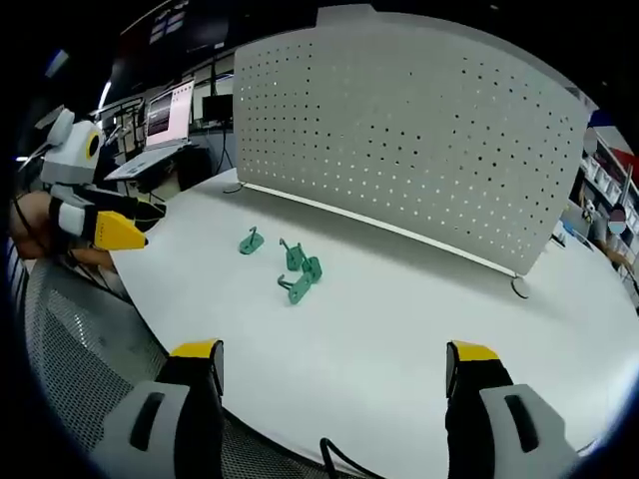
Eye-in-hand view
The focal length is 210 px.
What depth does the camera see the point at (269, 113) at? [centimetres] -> About 36.3 centimetres from the camera.
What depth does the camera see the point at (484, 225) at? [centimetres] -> About 29.3 centimetres from the camera.
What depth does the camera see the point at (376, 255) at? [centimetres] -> About 32.8 centimetres from the camera.
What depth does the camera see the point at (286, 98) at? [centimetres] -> About 33.0 centimetres from the camera.
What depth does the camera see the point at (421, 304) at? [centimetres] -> About 25.4 centimetres from the camera.
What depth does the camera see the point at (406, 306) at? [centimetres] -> About 25.1 centimetres from the camera.
